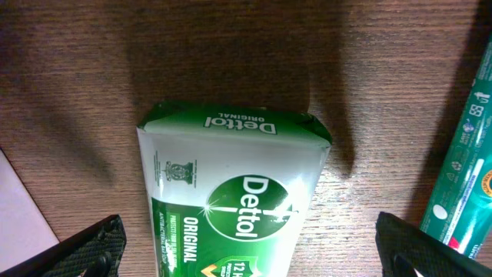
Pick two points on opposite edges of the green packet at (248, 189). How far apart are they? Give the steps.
True size ≈ 5.1 cm
Edges: (147, 189), (314, 189)
Size in the image = 314 - 147 = 167 px
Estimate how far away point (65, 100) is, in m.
0.089
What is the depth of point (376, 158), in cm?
10.3
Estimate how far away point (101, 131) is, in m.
0.095
